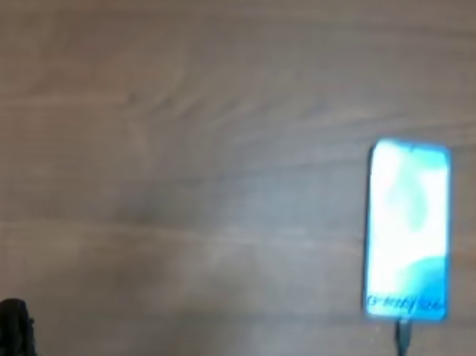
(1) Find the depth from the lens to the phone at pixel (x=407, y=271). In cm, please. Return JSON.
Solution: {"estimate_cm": 42}
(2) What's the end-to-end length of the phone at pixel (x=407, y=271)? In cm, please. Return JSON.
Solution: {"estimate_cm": 16}
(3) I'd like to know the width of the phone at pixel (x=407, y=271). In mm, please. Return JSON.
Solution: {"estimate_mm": 77}
